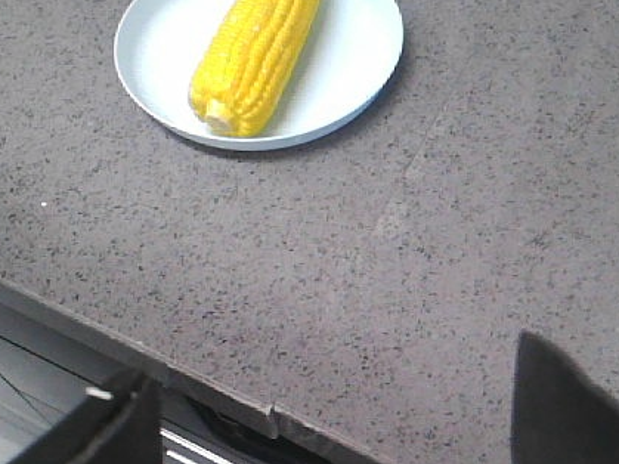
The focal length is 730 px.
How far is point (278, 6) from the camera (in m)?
0.436
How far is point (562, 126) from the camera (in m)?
0.437
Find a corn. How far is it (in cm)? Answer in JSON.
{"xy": [244, 71], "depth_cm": 40.8}
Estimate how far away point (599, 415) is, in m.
0.091
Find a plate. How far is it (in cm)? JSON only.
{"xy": [172, 19], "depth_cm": 49.3}
